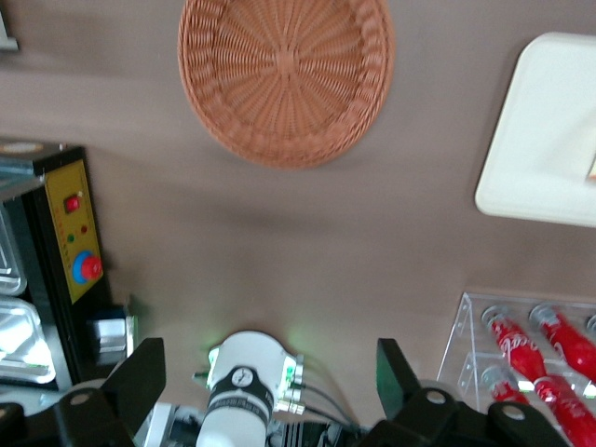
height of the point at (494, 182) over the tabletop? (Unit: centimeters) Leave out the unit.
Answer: 0.0
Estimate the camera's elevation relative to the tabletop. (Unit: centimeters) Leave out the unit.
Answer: 58.8
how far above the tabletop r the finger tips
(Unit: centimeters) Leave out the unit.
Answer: 46.2
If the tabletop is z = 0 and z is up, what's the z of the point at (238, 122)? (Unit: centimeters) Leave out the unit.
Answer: 1.9
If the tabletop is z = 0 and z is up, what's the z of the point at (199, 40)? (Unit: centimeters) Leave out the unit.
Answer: 3.3
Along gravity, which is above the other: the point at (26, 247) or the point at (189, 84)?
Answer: point at (26, 247)
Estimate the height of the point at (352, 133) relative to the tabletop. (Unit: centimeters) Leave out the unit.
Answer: 5.0
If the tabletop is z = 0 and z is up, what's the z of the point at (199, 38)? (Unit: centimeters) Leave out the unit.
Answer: 3.4
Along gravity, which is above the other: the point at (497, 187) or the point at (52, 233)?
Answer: point at (52, 233)
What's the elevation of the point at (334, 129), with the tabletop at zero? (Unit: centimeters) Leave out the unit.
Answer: 2.5
